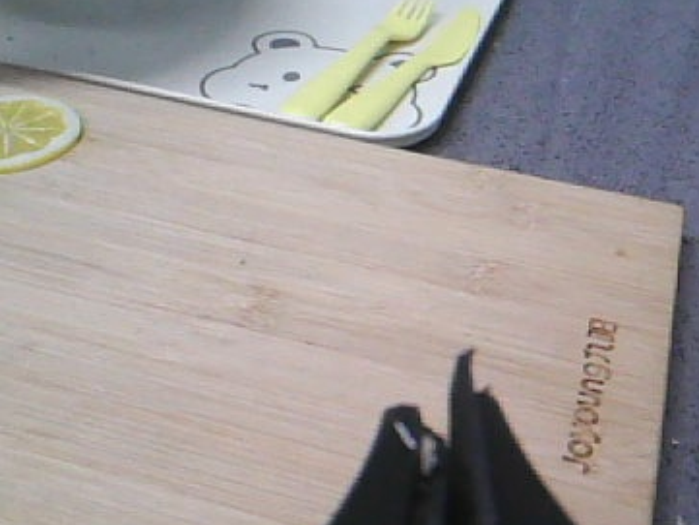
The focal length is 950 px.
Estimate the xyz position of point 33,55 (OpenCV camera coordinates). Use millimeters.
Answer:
(-165, -109, 513)

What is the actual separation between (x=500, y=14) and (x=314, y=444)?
374 mm

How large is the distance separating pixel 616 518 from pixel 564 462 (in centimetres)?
2.3

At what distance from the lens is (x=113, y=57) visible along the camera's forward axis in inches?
20.22

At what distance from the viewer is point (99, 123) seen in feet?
1.43

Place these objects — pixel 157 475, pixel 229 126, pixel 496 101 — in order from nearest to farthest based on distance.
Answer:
1. pixel 157 475
2. pixel 229 126
3. pixel 496 101

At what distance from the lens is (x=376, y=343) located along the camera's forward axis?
0.33 meters

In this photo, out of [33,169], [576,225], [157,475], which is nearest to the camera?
[157,475]

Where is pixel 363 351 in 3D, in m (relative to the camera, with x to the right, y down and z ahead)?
(0.005, 0.030, 0.325)

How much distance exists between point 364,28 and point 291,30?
0.141 feet

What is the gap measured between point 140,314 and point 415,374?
9.8 cm

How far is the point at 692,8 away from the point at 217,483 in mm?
471

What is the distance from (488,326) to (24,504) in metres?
0.16

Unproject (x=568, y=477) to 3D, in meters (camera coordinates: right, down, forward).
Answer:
(0.065, 0.064, 0.284)

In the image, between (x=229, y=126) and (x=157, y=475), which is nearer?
(x=157, y=475)

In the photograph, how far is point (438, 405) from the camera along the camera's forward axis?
1.004 feet

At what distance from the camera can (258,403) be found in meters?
0.31

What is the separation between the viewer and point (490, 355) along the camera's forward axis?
1.062 ft

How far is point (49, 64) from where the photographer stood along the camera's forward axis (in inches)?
19.92

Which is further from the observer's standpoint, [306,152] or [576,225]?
[306,152]

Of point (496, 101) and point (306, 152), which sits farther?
point (496, 101)

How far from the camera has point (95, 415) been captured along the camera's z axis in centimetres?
30.4

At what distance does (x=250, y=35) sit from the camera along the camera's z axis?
0.54 meters
